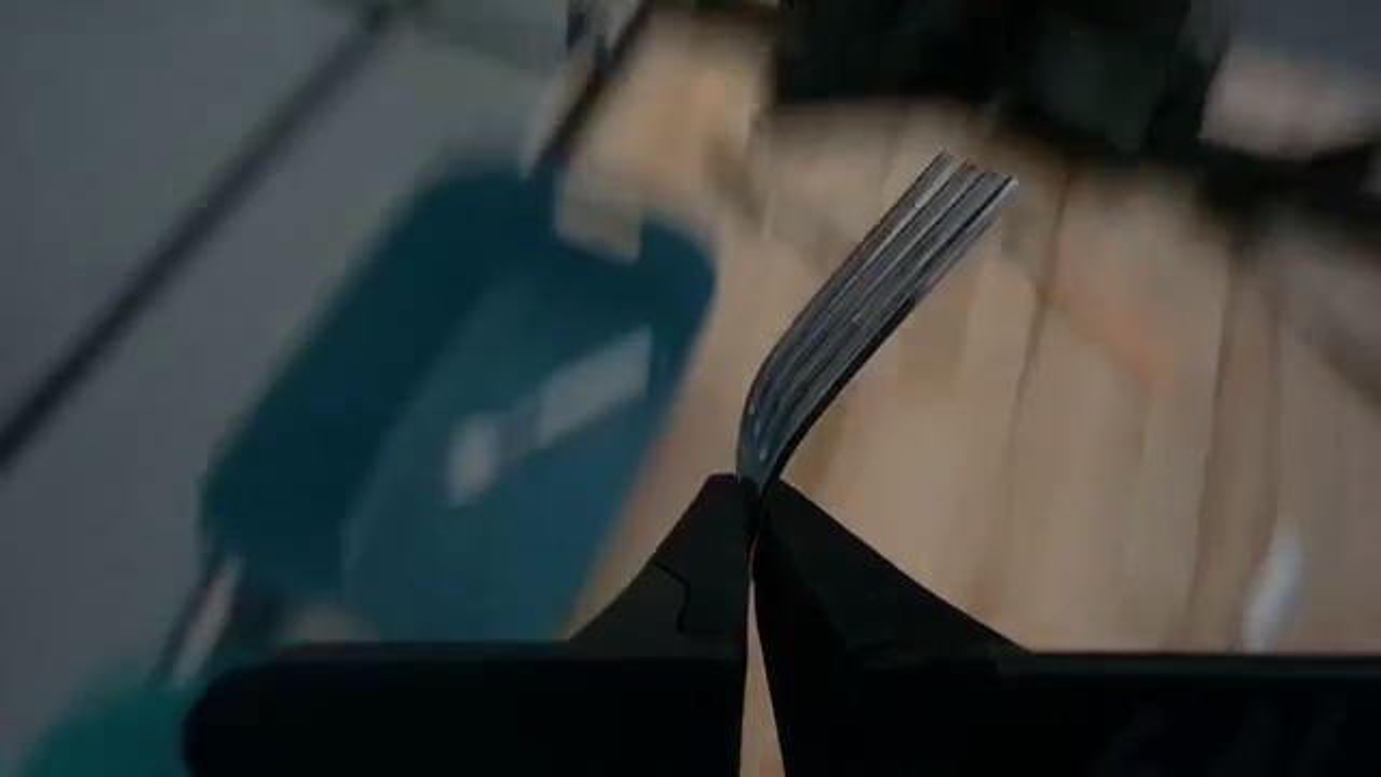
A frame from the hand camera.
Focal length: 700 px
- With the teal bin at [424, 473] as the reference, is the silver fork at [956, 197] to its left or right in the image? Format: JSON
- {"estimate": "right"}
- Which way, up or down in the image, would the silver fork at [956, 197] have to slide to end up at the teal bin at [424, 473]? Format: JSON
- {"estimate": "down"}
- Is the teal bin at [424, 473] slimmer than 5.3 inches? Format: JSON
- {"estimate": false}
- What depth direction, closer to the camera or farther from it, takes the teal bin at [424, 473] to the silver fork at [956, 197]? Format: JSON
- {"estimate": "closer"}
